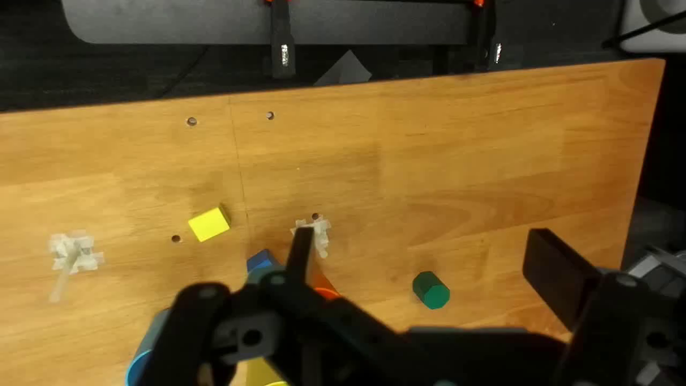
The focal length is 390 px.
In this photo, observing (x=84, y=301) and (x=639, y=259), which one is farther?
(x=639, y=259)

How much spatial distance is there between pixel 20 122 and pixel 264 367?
0.354 m

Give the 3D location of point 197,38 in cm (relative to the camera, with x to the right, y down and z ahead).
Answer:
(-15.9, -16.9, 42.6)

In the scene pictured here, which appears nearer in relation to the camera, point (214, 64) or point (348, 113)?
point (348, 113)

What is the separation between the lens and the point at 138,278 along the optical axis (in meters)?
0.444

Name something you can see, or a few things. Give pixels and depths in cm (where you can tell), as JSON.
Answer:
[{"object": "yellow block", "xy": [208, 224], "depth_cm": 41.6}, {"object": "yellow cup", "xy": [260, 371]}, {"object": "blue cup", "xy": [151, 336]}, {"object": "orange-red cup", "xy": [325, 292]}]

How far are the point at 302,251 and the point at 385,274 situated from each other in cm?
41.6

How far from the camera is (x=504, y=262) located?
588 mm

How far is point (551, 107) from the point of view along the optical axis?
521mm

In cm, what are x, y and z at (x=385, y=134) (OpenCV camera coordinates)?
(4.9, -7.2, 47.0)

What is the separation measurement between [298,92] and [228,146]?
0.095 meters

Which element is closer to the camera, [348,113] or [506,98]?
[348,113]

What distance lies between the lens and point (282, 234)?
18.68 inches

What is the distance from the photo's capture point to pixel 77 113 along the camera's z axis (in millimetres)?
376

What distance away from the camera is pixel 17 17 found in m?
0.990

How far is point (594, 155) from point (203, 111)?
535 millimetres

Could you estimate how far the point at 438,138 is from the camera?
49.1cm

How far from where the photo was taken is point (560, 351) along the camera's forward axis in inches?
3.39
